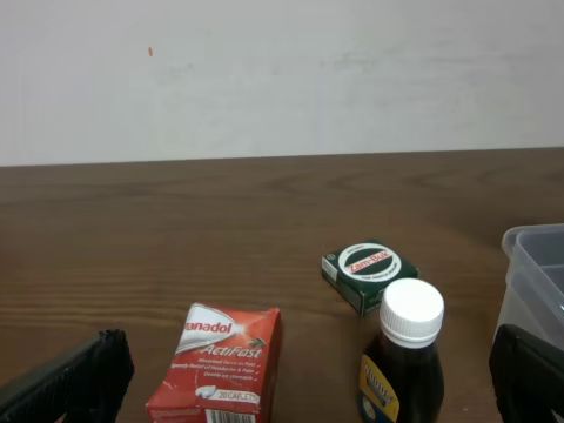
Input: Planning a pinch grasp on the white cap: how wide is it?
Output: 29mm
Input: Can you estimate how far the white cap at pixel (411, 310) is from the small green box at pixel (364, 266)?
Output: 162mm
